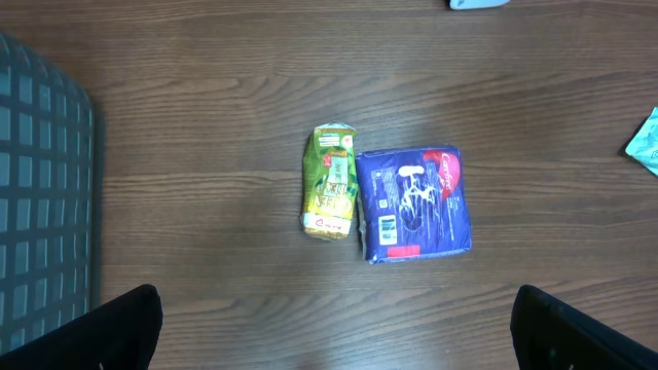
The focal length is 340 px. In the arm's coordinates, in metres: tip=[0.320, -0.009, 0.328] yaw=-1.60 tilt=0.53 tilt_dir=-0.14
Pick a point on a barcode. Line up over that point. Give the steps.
Barcode: at (387, 220)
Going straight down, the gripper lands at: (312, 232)
Offset right in the picture ≈ 0.084 m
Offset up in the picture ≈ 0.015 m
Picture right, in the arm's axes = (cos(yaw), sin(yaw)) = (cos(-1.60), sin(-1.60)) = (-0.029, -1.000)
Picture up, in the arm's axes = (-sin(yaw), cos(yaw)) = (1.000, -0.029)
Move = offset right · picture right + offset up · picture up = 0.084 · (-0.029, -1.000) + 0.015 · (1.000, -0.029) = (0.013, -0.084) m
Target = tip + move = (0.320, -0.009) + (0.013, -0.084) = (0.333, -0.093) m
Distance to move = √(0.013² + (-0.084)²) = 0.085 m
Lined up before moving (within 0.02 m)? 0.085 ≥ 0.02, so no
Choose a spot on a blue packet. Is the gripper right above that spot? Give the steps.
Blue packet: at (414, 222)
Going straight down, the gripper lands at: (312, 232)
Offset right in the picture ≈ 0.115 m
Offset up in the picture ≈ 0.013 m
Picture right, in the arm's axes = (cos(yaw), sin(yaw)) = (cos(-1.60), sin(-1.60)) = (-0.029, -1.000)
Picture up, in the arm's axes = (-sin(yaw), cos(yaw)) = (1.000, -0.029)
Move = offset right · picture right + offset up · picture up = 0.115 · (-0.029, -1.000) + 0.013 · (1.000, -0.029) = (0.010, -0.115) m
Target = tip + move = (0.320, -0.009) + (0.010, -0.115) = (0.330, -0.124) m
Distance to move = √(0.010² + (-0.115)²) = 0.115 m
Lined up (within 0.02 m)? 0.115 ≥ 0.02, so no
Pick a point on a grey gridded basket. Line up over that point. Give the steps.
Grey gridded basket: at (48, 127)
Going straight down, the gripper lands at: (312, 232)
Offset right in the picture ≈ -0.260 m
Offset up in the picture ≈ 0.104 m
Picture right, in the arm's axes = (cos(yaw), sin(yaw)) = (cos(-1.60), sin(-1.60)) = (-0.029, -1.000)
Picture up, in the arm's axes = (-sin(yaw), cos(yaw)) = (1.000, -0.029)
Move = offset right · picture right + offset up · picture up = -0.260 · (-0.029, -1.000) + 0.104 · (1.000, -0.029) = (0.112, 0.257) m
Target = tip + move = (0.320, -0.009) + (0.112, 0.257) = (0.432, 0.248) m
Distance to move = √(0.112² + 0.257²) = 0.280 m
Lined up before moving (within 0.02 m)? 0.280 ≥ 0.02, so no
